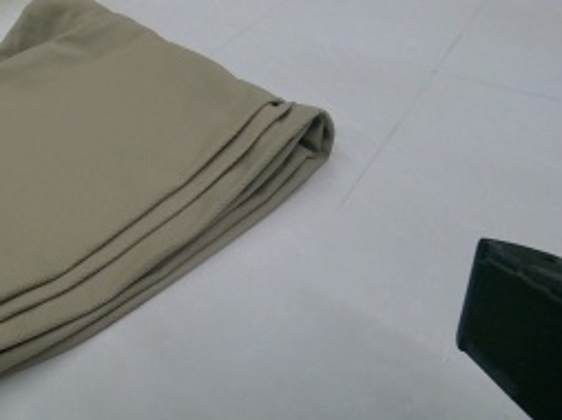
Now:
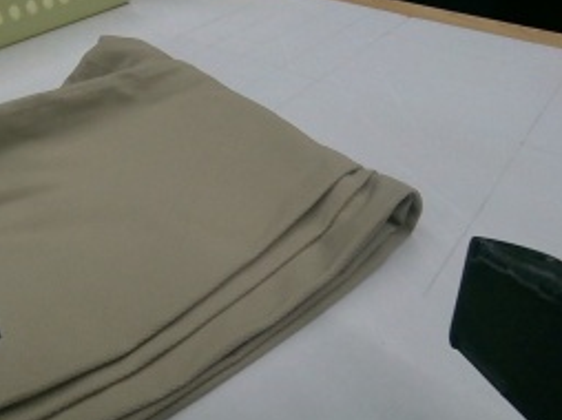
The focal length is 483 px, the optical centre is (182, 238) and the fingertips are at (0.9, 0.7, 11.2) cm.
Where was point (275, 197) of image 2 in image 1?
[200, 129]
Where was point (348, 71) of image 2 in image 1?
[276, 17]
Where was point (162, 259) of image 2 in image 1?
[96, 191]
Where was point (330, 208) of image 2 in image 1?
[250, 135]
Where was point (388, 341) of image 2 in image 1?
[305, 251]
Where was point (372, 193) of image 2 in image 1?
[288, 119]
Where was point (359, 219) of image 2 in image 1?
[274, 144]
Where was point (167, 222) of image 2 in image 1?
[100, 158]
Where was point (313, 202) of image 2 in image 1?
[236, 131]
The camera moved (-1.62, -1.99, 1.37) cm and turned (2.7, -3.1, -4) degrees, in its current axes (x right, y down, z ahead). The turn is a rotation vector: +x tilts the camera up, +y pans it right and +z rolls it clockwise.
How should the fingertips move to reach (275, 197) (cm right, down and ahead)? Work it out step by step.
In image 1: (200, 129)
Lens distortion: small
Without the rotation = (200, 129) rotated by (-2.7, 3.1, 4) degrees = (233, 155)
Parallax in x = 233 - 275 = -42 px
Pixels from centre = 233 - 182 = 51 px
Depth = (focal length * move right - pixels from centre * move ahead) / parallax = (483 * (-1.62) - 51 * 1.37) / (-42) = (-782.46 - 69.87) / (-42) = -852.33 / (-42) = 20.3 cm
Right of the camera = (x - centre x) * depth / focal length = (275 - 182) * 20.3 / 483 = 3.9 cm
Down from the camera = (y - centre y) * depth / focal length = (197 - 238) * 20.3 / 483 = -1.7 cm
From the fingertips = (right, down, depth) - fingertips = (3.9, -1.7, 20.3) - (0.9, 0.7, 11.2) = (3.0, -2.4, 9.1) cm
Would the fingertips close on that exact spot? no
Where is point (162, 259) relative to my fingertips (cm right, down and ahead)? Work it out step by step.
In image 1: (96, 191)
Lens distortion: small
Without the rotation = (96, 191) rotated by (-2.7, 3.1, 4) degrees = (126, 209)
Parallax in y = 209 - 259 = -50 px
Pixels from centre = 209 - 238 = -29 px
Depth = (focal length * move down - pixels from centre * move ahead) / parallax = (483 * (-1.99) - (-29) * 1.37) / (-50) = (-961.17 - (-39.73)) / (-50) = -921.44 / (-50) = 18.4 cm
Right of the camera = (x - centre x) * depth / focal length = (162 - 182) * 18.4 / 483 = -0.8 cm
Down from the camera = (y - centre y) * depth / focal length = (259 - 238) * 18.4 / 483 = 0.8 cm
From the fingertips = (right, down, depth) - fingertips = (-0.8, 0.8, 18.4) - (0.9, 0.7, 11.2) = (-1.7, 0.1, 7.2) cm
Would the fingertips close on that exact spot? no
